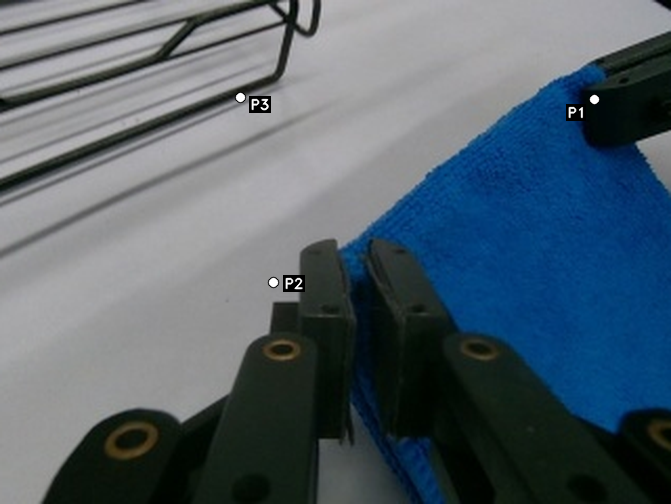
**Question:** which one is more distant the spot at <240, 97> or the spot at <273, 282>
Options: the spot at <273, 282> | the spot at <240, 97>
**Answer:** the spot at <240, 97>

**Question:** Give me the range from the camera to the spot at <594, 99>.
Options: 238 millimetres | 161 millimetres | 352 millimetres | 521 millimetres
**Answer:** 161 millimetres

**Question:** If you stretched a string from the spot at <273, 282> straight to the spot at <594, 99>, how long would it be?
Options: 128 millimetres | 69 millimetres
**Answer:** 128 millimetres

